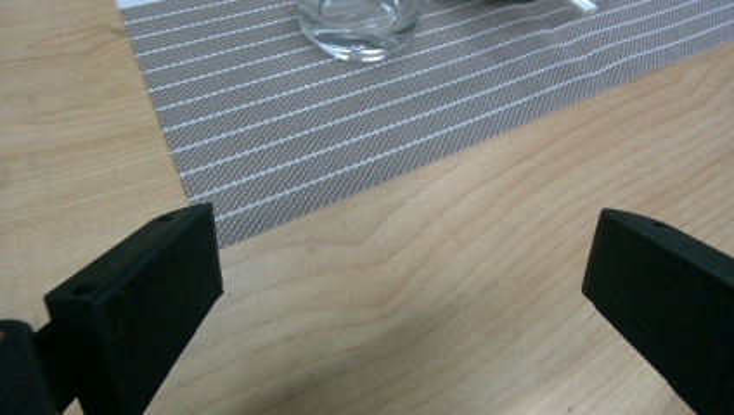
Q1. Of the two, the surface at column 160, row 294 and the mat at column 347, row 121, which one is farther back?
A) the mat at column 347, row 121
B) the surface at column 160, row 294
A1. A) the mat at column 347, row 121

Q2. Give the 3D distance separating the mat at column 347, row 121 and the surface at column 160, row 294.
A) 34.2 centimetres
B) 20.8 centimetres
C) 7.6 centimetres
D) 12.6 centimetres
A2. D) 12.6 centimetres

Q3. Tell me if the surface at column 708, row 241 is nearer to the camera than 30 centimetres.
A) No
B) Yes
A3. B) Yes

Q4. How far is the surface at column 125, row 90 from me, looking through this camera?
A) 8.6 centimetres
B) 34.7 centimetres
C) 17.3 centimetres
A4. C) 17.3 centimetres

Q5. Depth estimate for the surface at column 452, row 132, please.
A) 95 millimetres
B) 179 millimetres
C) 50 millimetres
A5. B) 179 millimetres

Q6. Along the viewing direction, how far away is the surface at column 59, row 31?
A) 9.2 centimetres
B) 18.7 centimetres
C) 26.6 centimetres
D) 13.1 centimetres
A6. B) 18.7 centimetres

